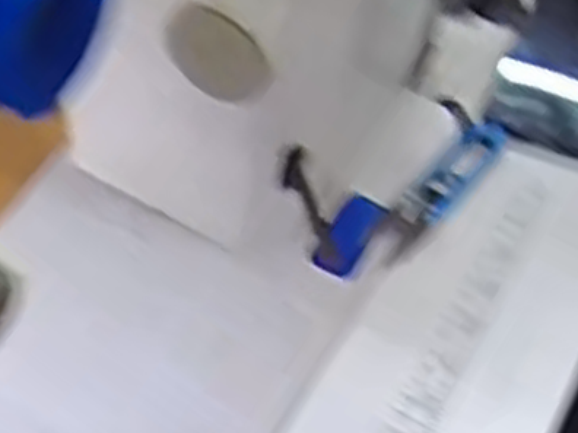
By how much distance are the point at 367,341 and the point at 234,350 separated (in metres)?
0.067

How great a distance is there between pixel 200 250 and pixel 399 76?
0.612 ft

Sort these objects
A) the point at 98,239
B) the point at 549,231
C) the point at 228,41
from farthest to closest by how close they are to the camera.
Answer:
the point at 549,231
the point at 98,239
the point at 228,41

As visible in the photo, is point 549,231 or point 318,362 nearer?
point 318,362

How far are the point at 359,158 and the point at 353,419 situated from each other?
0.158 m

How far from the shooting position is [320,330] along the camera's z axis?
1.760 ft

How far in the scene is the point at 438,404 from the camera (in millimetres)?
515

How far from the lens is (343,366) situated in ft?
1.708

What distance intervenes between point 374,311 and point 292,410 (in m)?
0.073

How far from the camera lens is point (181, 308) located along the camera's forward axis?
0.530 meters

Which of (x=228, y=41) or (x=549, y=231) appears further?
(x=549, y=231)

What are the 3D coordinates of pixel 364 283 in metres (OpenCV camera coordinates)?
(0.040, 0.036, 0.561)

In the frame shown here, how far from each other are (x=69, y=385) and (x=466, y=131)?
11.34 inches

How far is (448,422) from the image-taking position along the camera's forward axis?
1.677 feet

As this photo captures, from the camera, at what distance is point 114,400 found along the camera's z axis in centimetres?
49.7

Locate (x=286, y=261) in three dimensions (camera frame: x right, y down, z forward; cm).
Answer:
(-0.1, 2.4, 54.8)

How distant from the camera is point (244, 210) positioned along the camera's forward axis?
0.535m

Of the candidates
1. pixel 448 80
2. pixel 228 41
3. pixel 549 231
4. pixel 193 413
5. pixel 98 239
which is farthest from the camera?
pixel 448 80

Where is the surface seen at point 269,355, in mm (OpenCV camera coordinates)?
(-10, 69, 524)

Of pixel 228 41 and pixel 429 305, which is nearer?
pixel 228 41

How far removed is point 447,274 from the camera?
0.567m

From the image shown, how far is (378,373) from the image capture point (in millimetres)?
520

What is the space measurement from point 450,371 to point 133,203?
19.0cm
